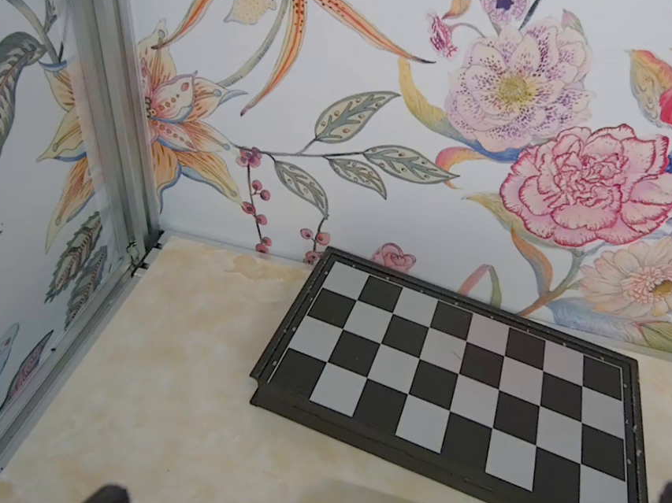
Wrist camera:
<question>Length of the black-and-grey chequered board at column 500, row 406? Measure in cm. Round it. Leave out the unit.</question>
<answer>31</answer>
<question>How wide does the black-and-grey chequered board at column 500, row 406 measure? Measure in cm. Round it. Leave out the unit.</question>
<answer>16</answer>
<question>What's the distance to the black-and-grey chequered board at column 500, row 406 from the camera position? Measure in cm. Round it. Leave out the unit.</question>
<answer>44</answer>
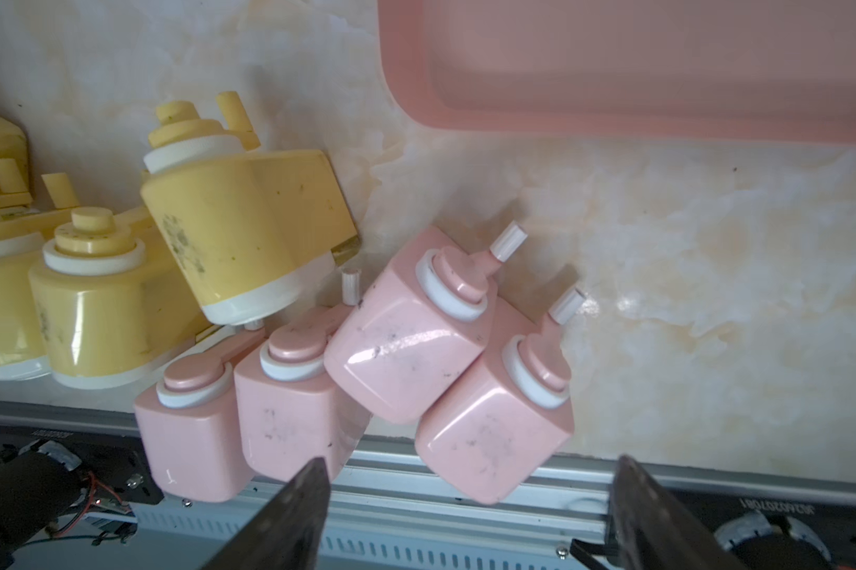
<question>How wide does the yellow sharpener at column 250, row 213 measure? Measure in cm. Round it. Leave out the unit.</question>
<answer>8</answer>
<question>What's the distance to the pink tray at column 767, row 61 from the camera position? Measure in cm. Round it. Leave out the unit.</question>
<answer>16</answer>
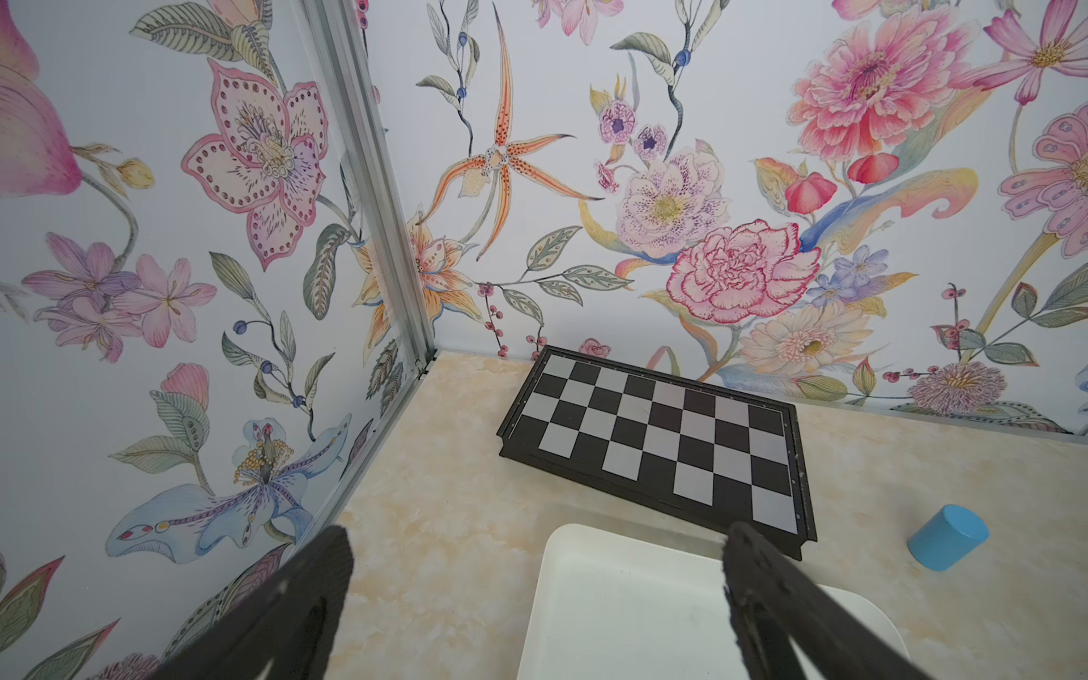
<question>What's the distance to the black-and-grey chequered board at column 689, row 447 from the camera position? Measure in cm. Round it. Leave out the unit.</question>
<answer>41</answer>
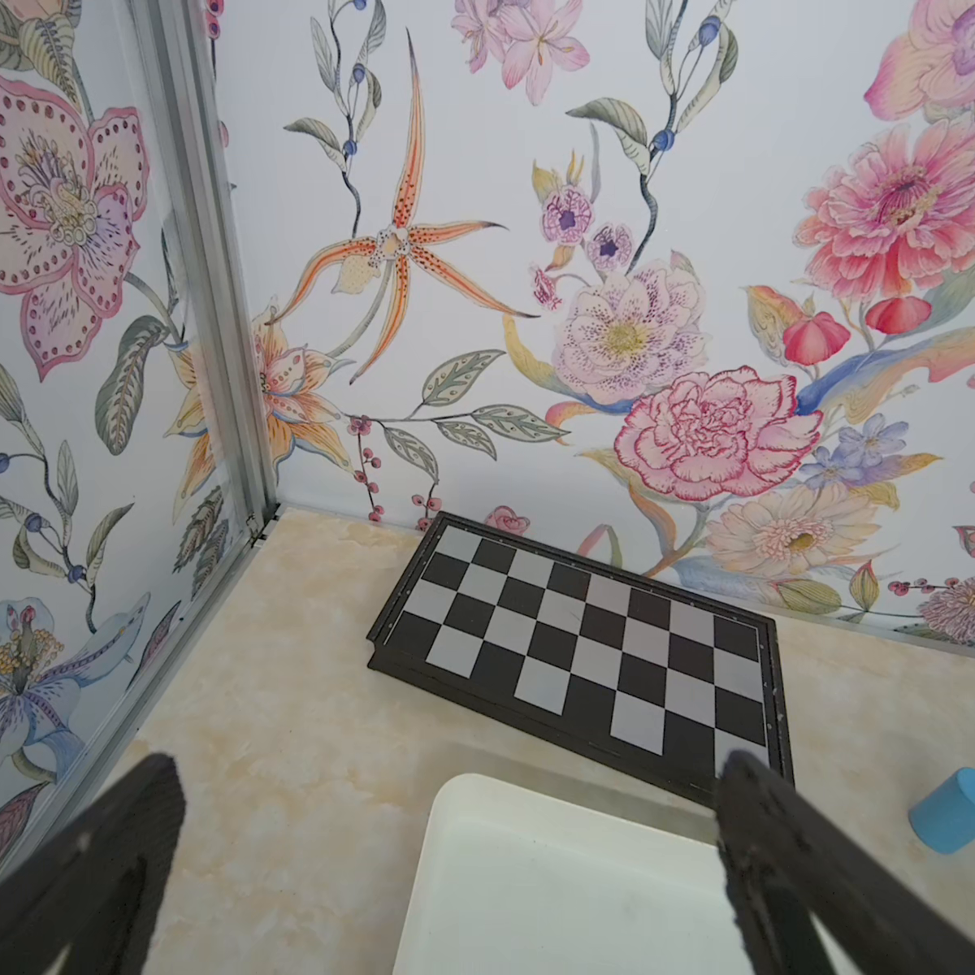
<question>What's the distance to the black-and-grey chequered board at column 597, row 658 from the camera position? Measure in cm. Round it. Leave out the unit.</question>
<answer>43</answer>
